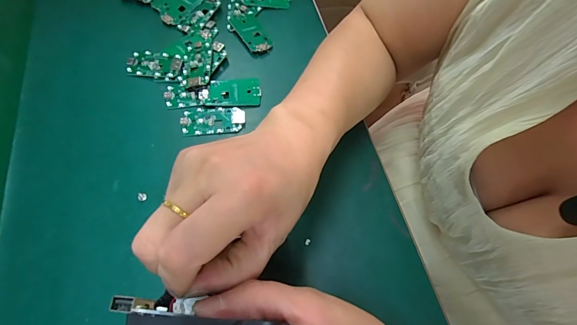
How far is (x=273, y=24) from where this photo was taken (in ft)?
1.311

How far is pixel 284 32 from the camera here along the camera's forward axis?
0.394 meters

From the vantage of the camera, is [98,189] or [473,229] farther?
[98,189]

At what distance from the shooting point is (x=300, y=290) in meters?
0.159

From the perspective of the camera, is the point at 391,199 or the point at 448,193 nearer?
the point at 448,193

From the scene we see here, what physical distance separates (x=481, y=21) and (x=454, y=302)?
221 millimetres

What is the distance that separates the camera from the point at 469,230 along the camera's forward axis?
205mm

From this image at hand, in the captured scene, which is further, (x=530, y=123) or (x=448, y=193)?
(x=448, y=193)

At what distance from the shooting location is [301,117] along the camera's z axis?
0.693 ft

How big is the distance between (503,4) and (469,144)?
7.9 cm

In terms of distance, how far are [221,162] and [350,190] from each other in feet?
0.590

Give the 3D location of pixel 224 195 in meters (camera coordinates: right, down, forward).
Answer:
(-0.027, 0.014, 0.139)

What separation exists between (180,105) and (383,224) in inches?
9.24

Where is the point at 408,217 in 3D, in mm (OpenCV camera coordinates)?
(109, 50, 298)

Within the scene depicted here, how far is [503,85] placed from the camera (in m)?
0.184

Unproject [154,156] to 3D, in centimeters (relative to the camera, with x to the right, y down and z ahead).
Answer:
(-12.9, -0.5, 31.6)

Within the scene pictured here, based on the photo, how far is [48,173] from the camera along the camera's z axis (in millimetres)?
308

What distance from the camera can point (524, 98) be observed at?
0.168 meters

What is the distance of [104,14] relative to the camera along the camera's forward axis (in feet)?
1.346

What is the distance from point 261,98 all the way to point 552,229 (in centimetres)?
26.5

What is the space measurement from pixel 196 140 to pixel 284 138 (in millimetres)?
164

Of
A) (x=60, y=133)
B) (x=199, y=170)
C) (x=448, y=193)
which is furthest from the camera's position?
(x=60, y=133)

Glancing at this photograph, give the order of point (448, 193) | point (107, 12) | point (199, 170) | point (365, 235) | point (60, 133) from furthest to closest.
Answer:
point (107, 12), point (60, 133), point (365, 235), point (448, 193), point (199, 170)
